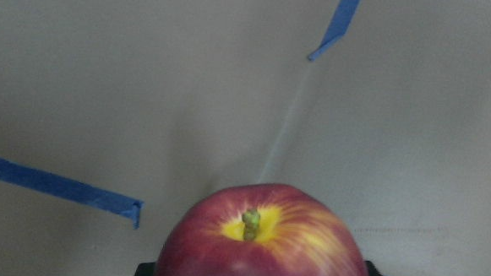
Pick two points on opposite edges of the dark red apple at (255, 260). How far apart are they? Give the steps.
True size ≈ 7.3 cm
Endpoints: (158, 260), (362, 260)
Apparent size = 362 − 158 = 204 px
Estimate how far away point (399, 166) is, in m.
0.217
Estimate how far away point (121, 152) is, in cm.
18.4
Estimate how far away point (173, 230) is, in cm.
15.0
